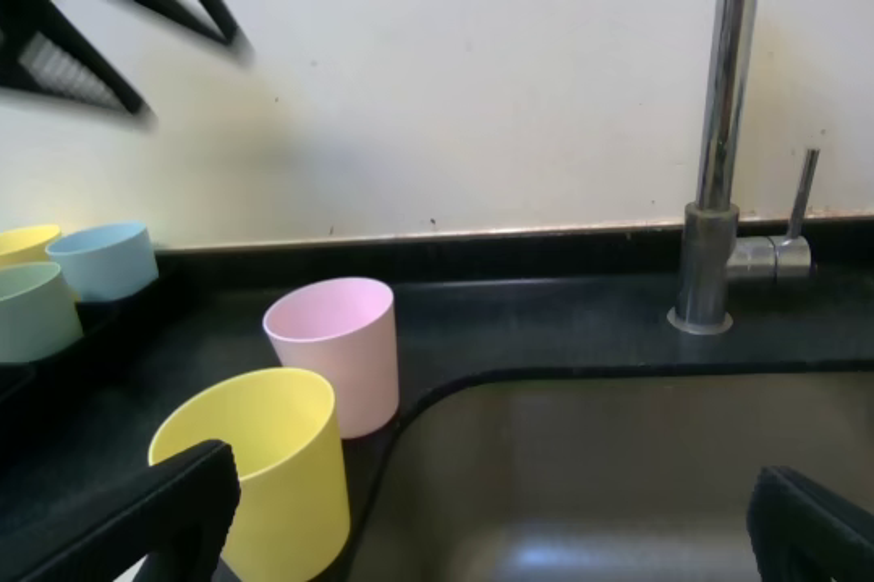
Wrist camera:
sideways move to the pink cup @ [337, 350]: 3.5 inches to the left
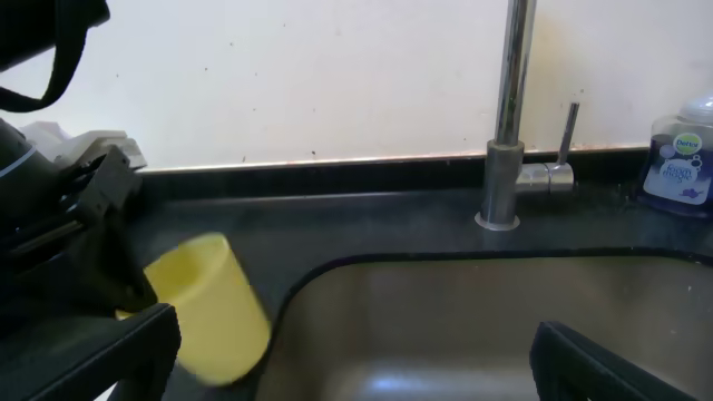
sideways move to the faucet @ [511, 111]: 5.9 inches to the right
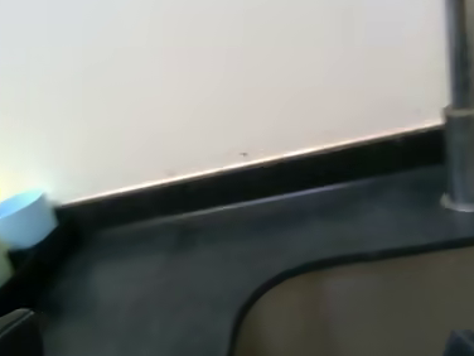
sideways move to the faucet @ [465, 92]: 7.3 inches to the right
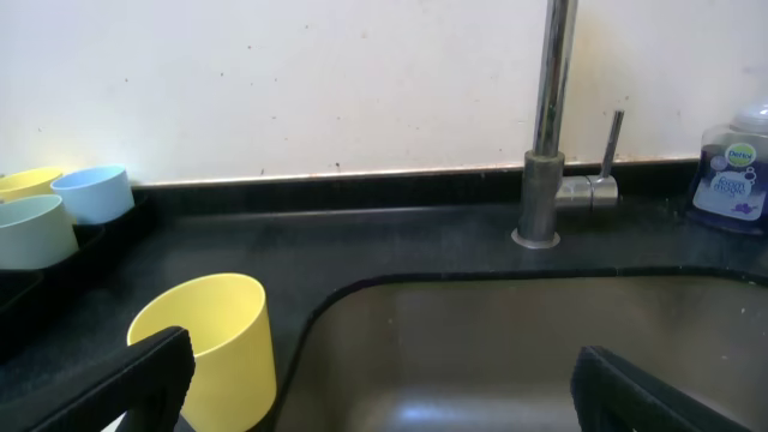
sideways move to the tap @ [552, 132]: 6.0 inches to the right
